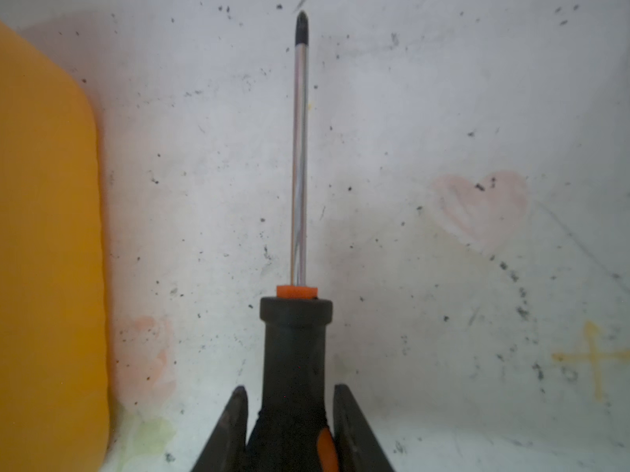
[INFO] closer: the spot at pixel column 440, row 450 or the spot at pixel column 178, row 140: The spot at pixel column 440, row 450.
[INFO] lens-to-spot at pixel column 359, row 350 distance: 11.7cm.
[INFO] farther one between the spot at pixel column 372, row 390 and the spot at pixel column 235, row 406: The spot at pixel column 372, row 390.
[INFO] the shallow yellow-orange plastic bin located at column 23, row 245 depth value: 8.8cm.
[INFO] camera range to the spot at pixel column 45, row 295: 9.5cm.
[INFO] Distance (the spot at pixel column 235, row 406, the shallow yellow-orange plastic bin located at column 23, row 245): 9.7cm.
[INFO] camera range to the spot at pixel column 440, row 262: 11.6cm.
